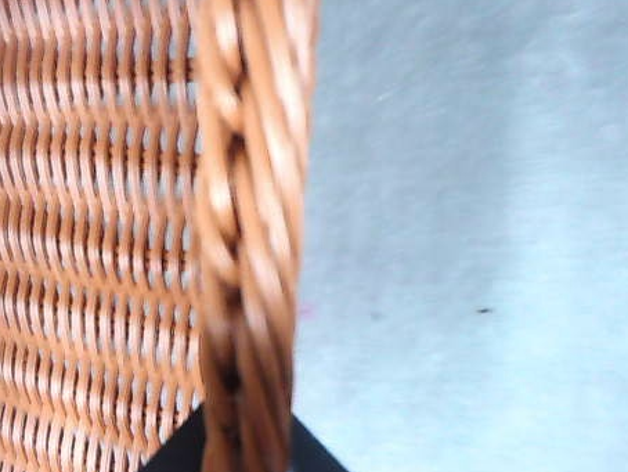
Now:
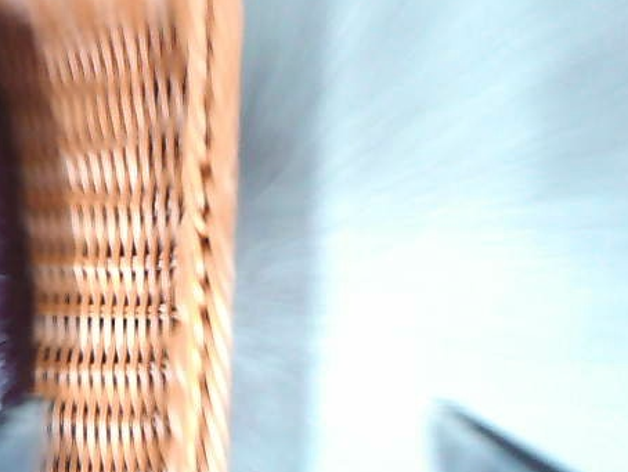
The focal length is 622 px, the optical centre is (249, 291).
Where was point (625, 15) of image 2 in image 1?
out of view
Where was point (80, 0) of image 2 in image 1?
out of view
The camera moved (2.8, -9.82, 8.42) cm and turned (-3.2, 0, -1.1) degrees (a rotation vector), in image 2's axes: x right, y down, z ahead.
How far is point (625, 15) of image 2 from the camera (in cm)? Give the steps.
Same point in image 1: out of view, so can't triangulate
Estimated depth ≈ 20.9 cm
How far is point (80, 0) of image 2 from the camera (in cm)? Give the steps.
Same point in image 1: out of view, so can't triangulate
Estimated depth ≈ 22.9 cm
